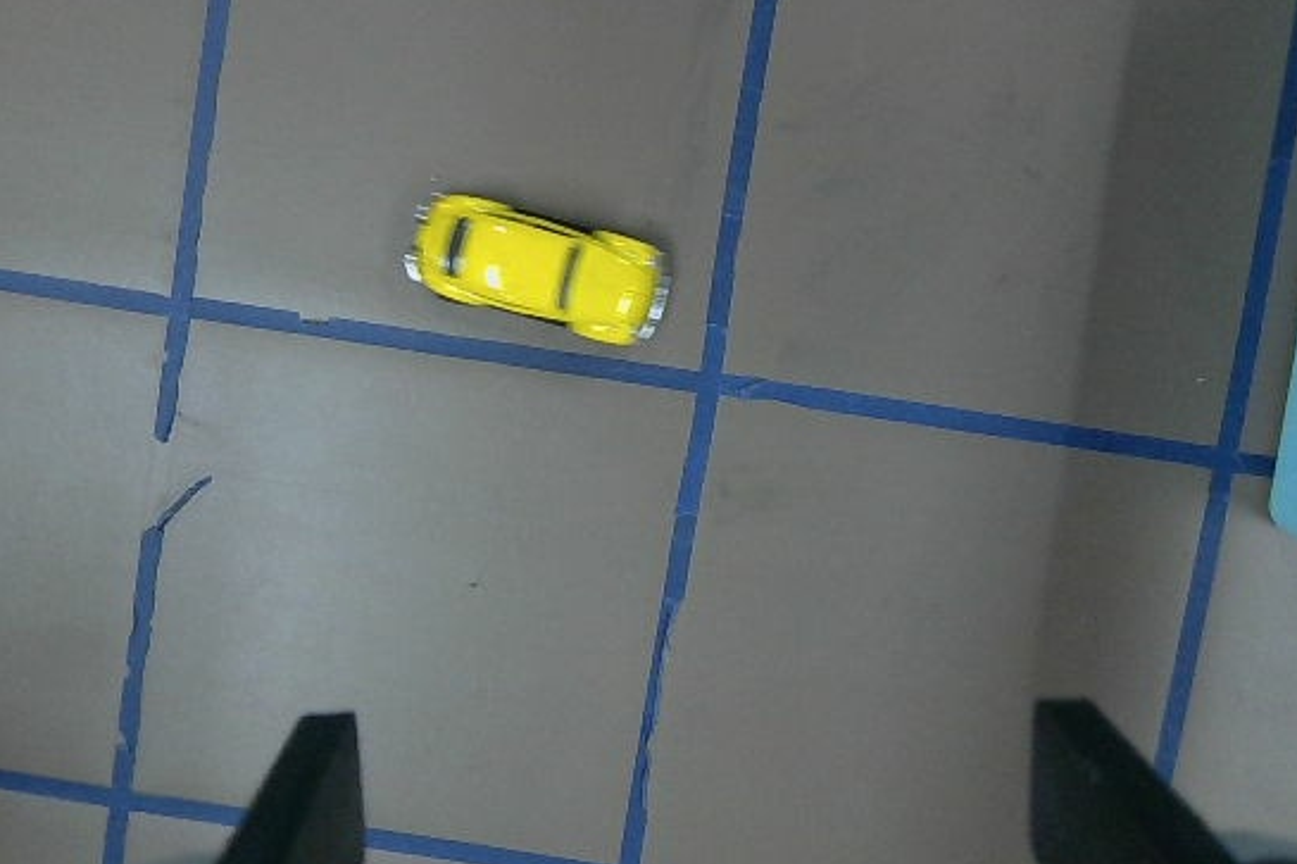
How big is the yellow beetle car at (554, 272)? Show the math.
Physical span ≈ 11.5 cm
Edges: (418, 235), (665, 303)
Span in pixels = √((665 - 418)² + (303 - 235)²) = 256 px
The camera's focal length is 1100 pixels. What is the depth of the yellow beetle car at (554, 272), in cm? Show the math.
Depth = focal length · physical span / span in pixels = 1100 · 11.5 / 256 = 49.4 cm
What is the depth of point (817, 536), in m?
0.512
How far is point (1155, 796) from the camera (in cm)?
11.9
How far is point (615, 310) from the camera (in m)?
0.478
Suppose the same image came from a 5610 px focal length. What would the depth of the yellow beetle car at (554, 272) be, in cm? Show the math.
Depth = focal length · physical span / span in pixels = 5610 · 11.5 / 256 = 252.0 cm
